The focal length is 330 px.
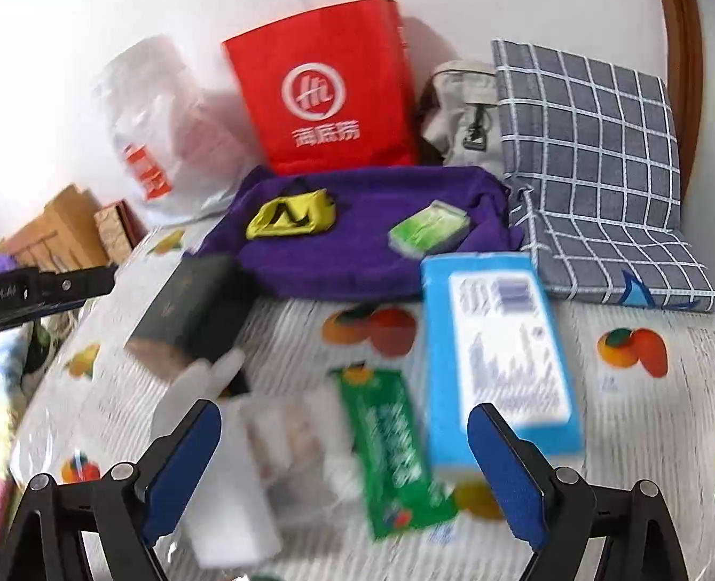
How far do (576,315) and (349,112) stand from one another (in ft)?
1.186

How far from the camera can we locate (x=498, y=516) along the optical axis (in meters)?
0.156

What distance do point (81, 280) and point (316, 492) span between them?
0.665 ft

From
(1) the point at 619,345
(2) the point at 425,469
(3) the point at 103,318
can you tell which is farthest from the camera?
(3) the point at 103,318

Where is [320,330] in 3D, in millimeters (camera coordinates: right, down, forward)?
(-34, 36, 295)

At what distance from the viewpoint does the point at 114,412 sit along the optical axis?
261 mm

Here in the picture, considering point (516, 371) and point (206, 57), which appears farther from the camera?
point (206, 57)

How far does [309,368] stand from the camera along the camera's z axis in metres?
0.268

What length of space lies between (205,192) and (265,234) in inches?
6.39

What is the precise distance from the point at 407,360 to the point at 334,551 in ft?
0.507

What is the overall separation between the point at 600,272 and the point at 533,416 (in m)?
0.181

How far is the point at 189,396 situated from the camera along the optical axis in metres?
0.198

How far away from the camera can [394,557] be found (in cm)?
15.1

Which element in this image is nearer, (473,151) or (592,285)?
(592,285)

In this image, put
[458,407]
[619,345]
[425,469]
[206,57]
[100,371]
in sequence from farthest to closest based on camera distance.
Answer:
[206,57], [100,371], [619,345], [425,469], [458,407]

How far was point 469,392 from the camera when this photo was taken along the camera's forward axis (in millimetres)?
167

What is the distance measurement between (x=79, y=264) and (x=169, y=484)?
116.8 cm

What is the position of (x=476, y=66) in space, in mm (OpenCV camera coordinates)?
(151, -284, 324)

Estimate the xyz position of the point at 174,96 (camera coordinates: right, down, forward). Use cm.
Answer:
(-24.9, -27.8, 34.9)

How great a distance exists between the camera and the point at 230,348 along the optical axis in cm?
29.4

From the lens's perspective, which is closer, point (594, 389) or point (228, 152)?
point (594, 389)

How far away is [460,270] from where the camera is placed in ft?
0.756

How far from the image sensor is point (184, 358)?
23.2 cm
